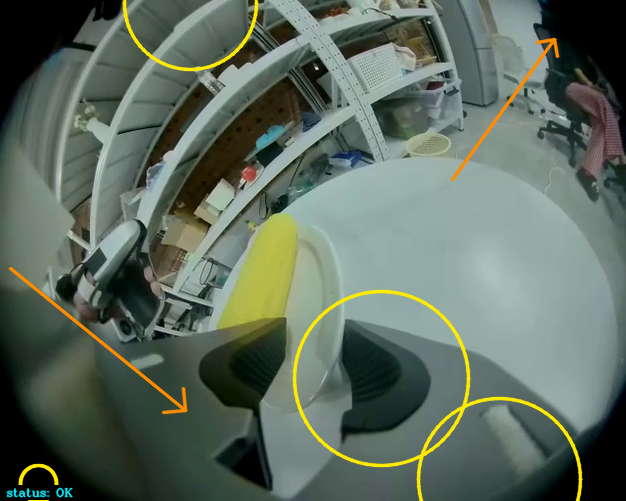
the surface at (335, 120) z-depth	60.4 centimeters.
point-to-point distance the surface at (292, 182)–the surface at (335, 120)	65.9 centimeters.
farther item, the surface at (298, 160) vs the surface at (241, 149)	The surface at (298, 160).
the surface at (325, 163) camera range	112.8 centimeters.
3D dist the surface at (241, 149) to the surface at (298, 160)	51.9 centimeters.
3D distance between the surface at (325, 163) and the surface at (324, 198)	112.9 centimeters.
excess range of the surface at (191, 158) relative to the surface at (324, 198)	58.4 centimeters.
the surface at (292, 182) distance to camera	118.9 centimeters.
